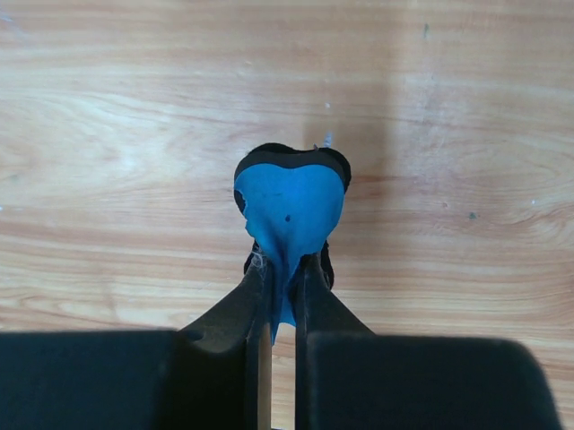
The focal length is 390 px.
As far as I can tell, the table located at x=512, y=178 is sixteen centimetres from the camera.
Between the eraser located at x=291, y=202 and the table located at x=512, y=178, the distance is ten centimetres.
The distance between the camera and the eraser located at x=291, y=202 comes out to twelve centimetres.
